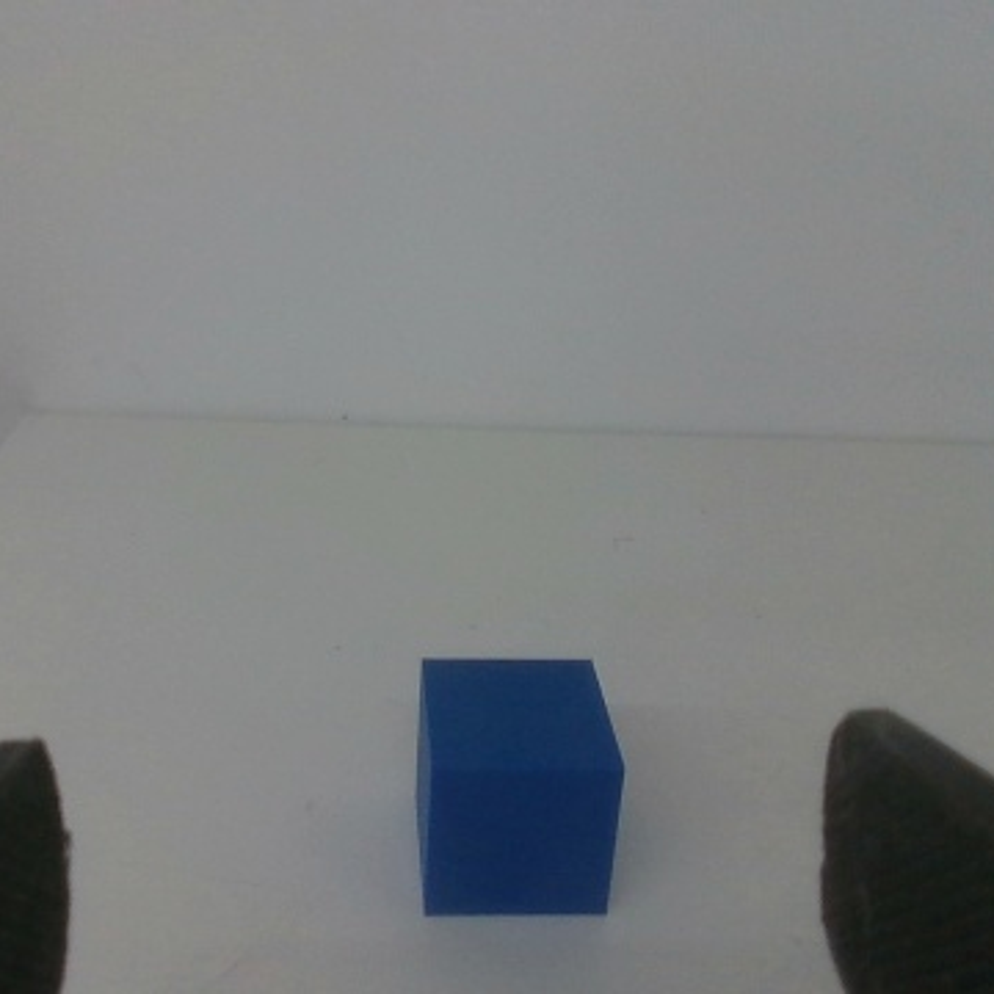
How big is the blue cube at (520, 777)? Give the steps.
Actual size: about 6.8 cm
Edges: (520, 661), (520, 912)
Size in the image = 912 - 661 = 251 px
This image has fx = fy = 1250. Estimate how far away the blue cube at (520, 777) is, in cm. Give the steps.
Depth = focal length * actual size / size in the image = 1250 * 6.8 / 251 = 33.9 cm
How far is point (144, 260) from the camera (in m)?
0.615
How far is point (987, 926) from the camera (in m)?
0.089
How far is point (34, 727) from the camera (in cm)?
42.2
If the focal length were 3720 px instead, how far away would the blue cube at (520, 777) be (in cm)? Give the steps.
Depth = focal length * actual size / size in the image = 3720 * 6.8 / 251 = 100.8 cm
